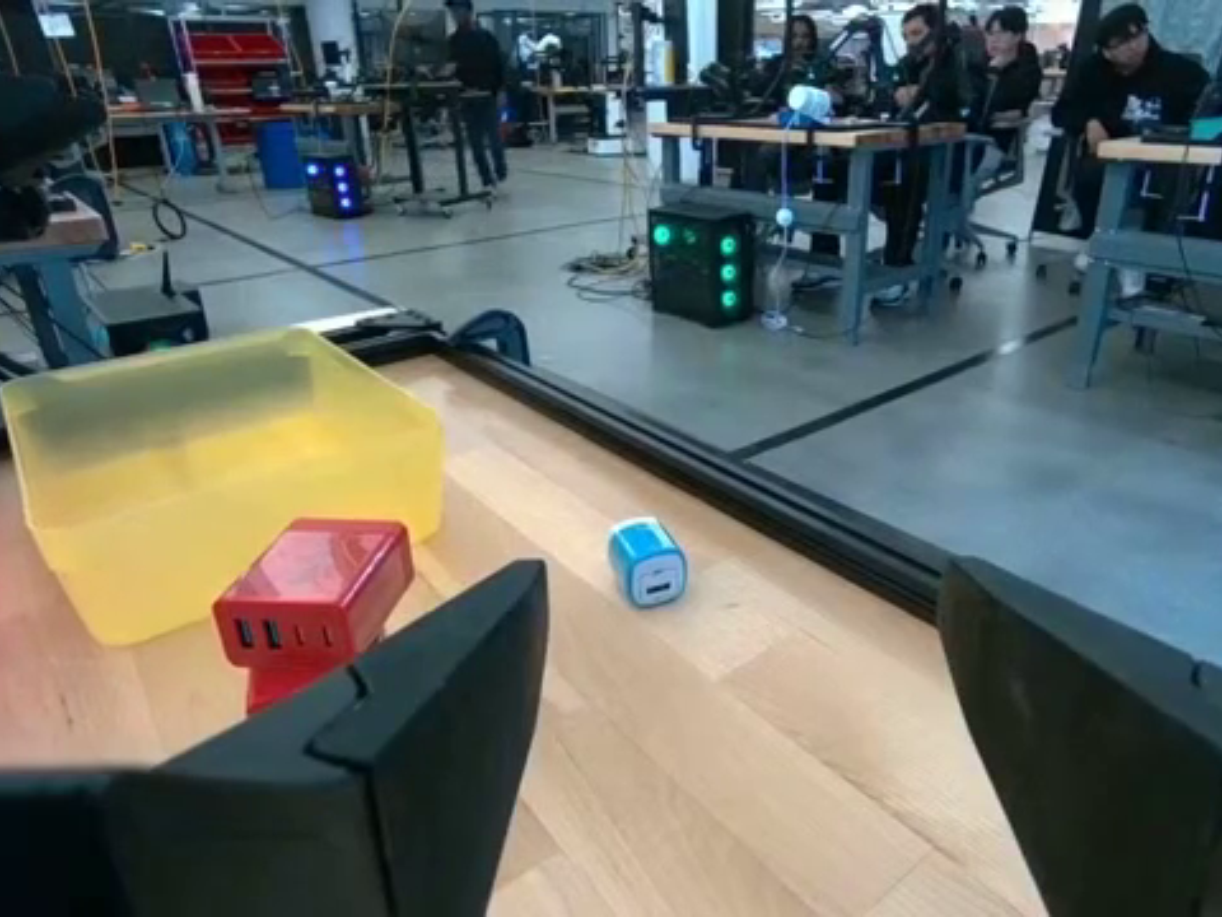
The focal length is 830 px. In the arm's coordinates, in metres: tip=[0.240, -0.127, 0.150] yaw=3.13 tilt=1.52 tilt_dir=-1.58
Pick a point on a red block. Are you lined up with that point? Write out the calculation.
Red block: pixel (304, 612)
Spot straight below the gripper: below the image
Gap right in the image ≈ -0.133 m
Gap up in the image ≈ 0.127 m
Image right, in the arm's axes = (cos(yaw), sin(yaw)) = (cos(3.13), sin(3.13)) = (-1.000, 0.012)
Image up, in the arm's axes = (-sin(yaw), cos(yaw)) = (-0.012, -1.000)
Move = gap right × image right + gap up × image up = -0.133 × (-1.000, 0.012) + 0.127 × (-0.012, -1.000) = (0.131, -0.129) m
New position = tip + move = (0.240, -0.127) + (0.131, -0.129) = (0.371, -0.256) m
Length of the move = √(0.131² + (-0.129)²) = 0.184 m
Lined up (within 0.02 m)? 0.184 ≥ 0.02, so no
